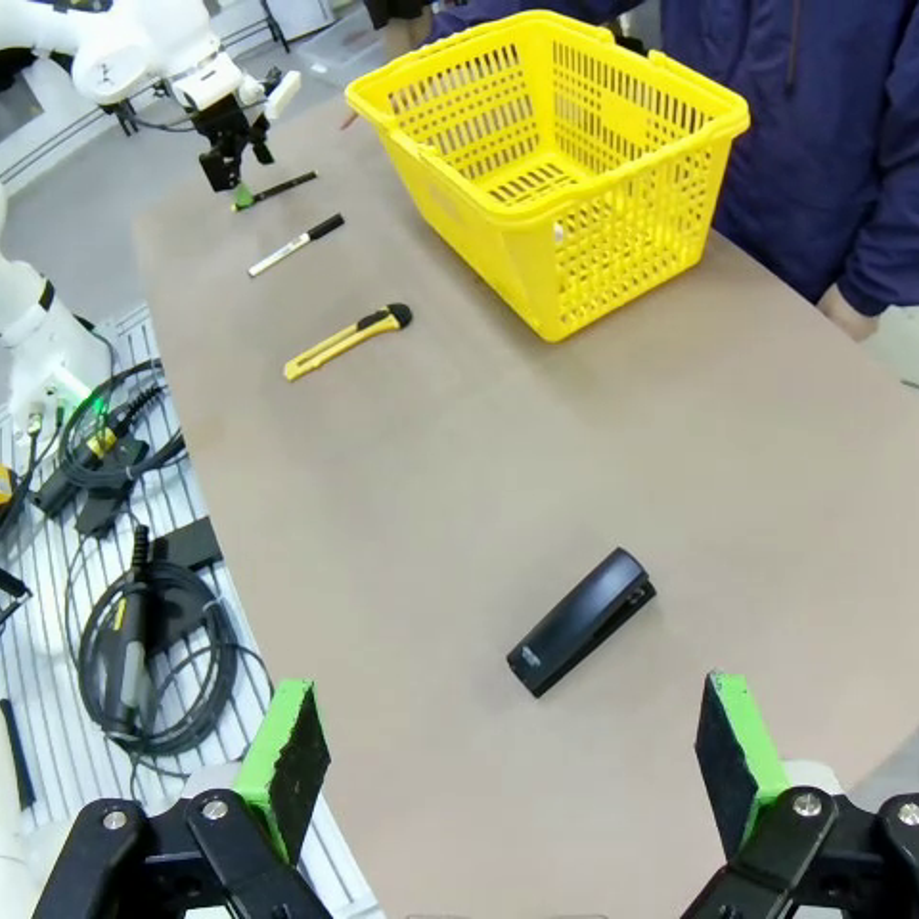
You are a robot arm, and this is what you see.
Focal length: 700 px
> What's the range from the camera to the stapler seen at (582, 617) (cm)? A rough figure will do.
Looks like 46 cm.
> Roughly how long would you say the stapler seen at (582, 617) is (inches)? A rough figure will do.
About 5 in, I think.
